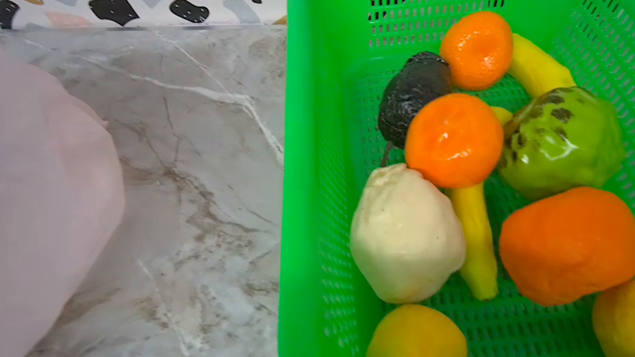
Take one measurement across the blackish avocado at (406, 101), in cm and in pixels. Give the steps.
Physical span ≈ 7.5 cm
Edges: (380, 132), (443, 60)
Apparent span = √((443 − 380)² + (132 − 60)²) = 96 px
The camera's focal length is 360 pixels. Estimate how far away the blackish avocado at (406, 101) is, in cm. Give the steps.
Depth = focal length × physical span / apparent span = 360 × 7.5 / 96 = 28.1 cm
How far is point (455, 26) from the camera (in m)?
0.304
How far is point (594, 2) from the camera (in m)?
0.288
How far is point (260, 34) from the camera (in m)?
0.410
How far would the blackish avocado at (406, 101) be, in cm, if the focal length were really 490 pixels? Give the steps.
Depth = focal length × physical span / apparent span = 490 × 7.5 / 96 = 38.3 cm
